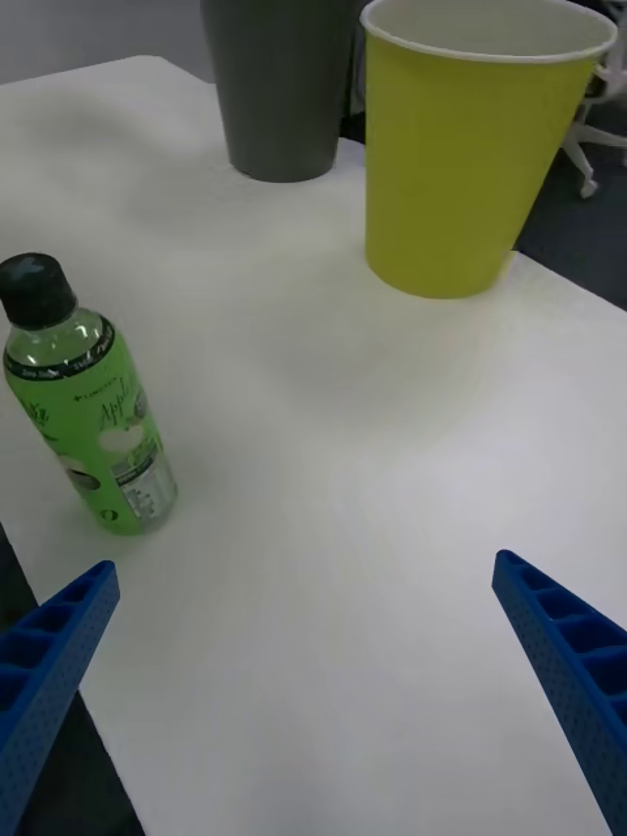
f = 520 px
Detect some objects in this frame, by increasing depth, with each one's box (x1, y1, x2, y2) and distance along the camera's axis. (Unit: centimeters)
green plastic bottle: [0, 253, 176, 534]; 25.2 cm
yellow cup: [362, 0, 617, 298]; 39.2 cm
dark gray cup: [201, 0, 362, 182]; 59.1 cm

